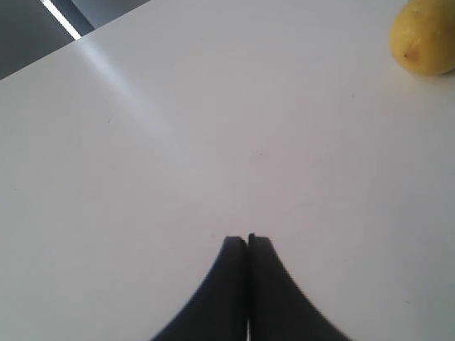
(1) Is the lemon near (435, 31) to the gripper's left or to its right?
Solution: right
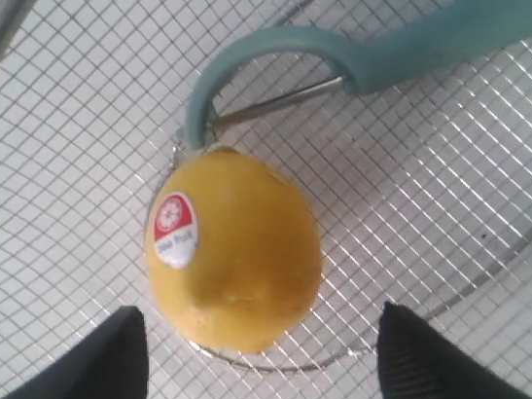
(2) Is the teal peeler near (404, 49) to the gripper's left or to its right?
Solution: right
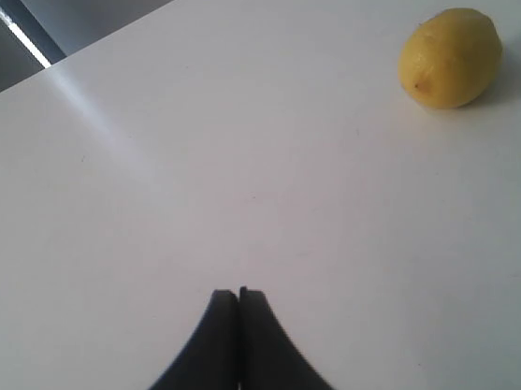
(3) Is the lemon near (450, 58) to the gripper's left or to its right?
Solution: right
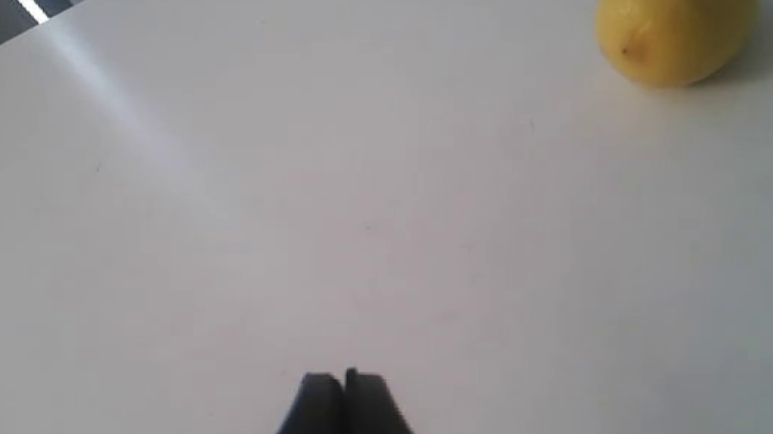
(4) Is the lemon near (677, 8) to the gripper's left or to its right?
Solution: right
